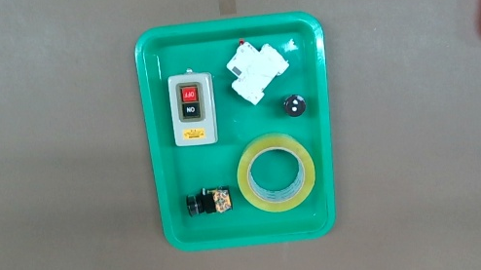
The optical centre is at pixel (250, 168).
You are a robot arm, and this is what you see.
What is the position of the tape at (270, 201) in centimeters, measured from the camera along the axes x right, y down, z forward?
2.9, 4.7, 55.0
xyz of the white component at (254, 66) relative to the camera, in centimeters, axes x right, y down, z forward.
0.6, -14.0, 51.6
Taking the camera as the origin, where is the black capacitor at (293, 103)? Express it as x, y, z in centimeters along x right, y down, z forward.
5.8, -8.8, 51.3
